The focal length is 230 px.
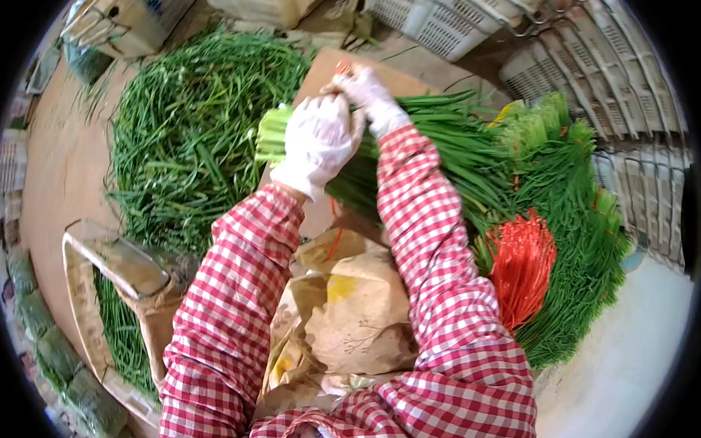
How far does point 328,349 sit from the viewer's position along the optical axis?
22.5cm

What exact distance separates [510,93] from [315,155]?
903mm

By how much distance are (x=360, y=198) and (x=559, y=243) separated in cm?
63.2

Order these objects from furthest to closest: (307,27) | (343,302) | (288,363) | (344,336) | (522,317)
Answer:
(307,27) > (522,317) > (288,363) > (343,302) > (344,336)

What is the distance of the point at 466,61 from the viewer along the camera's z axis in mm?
640

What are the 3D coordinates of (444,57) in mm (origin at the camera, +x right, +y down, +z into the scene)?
(343, -586, 640)

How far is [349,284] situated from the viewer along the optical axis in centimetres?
28.1

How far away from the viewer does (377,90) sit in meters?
0.280

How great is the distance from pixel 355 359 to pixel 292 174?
21.7 centimetres

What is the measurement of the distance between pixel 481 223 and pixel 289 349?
0.465 meters

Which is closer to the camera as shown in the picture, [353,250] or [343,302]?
[343,302]

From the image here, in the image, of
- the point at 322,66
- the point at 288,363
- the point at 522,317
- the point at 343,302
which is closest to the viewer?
the point at 343,302

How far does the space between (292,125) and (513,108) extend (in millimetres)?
841

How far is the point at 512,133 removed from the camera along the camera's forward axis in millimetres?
508

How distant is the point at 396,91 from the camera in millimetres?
385

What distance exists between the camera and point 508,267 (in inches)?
17.88

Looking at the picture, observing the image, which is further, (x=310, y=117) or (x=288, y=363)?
(x=288, y=363)

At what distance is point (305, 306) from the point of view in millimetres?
282

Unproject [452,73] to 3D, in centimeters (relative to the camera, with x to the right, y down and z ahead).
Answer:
(37.3, -52.9, 66.4)

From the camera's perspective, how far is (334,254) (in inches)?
13.03

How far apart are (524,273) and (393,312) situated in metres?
0.429

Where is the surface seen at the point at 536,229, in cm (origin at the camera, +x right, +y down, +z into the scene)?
(44.5, 2.2, 42.2)

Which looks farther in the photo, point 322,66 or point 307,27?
point 307,27
